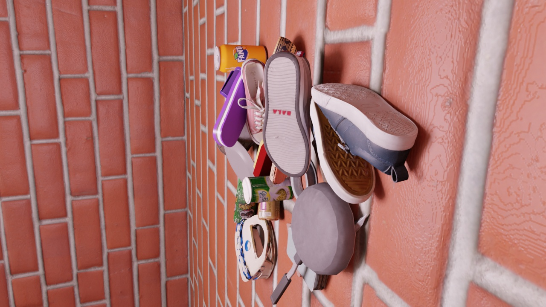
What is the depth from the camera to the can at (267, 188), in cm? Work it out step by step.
Opposite edges: (242, 191), (291, 186)
True span parallel to the image plane ≈ 12.3 cm
Span in pixels = √((291 − 242)² + (191 − 186)²) = 49 px
Focal length ≈ 390 px
Depth = focal length × true span / span in pixels = 390 × 12.3 / 49 = 97.9 cm
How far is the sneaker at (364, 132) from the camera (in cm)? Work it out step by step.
Opposite edges: (312, 86), (406, 160)
True span parallel to the image plane ≈ 18.9 cm
Span in pixels = √((406 − 312)² + (160 − 86)²) = 120 px
Depth = focal length × true span / span in pixels = 390 × 18.9 / 120 = 61.4 cm
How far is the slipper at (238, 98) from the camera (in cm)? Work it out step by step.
Opposite edges: (244, 61), (238, 141)
True span parallel to the image plane ≈ 21.8 cm
Span in pixels = √((244 − 238)² + (141 − 61)²) = 80 px
Depth = focal length × true span / span in pixels = 390 × 21.8 / 80 = 106.3 cm
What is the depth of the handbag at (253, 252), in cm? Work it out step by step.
Opposite edges: (253, 215), (262, 278)
True span parallel to the image plane ≈ 19.7 cm
Span in pixels = √((262 − 253)² + (278 − 215)²) = 64 px
Depth = focal length × true span / span in pixels = 390 × 19.7 / 64 = 120.0 cm
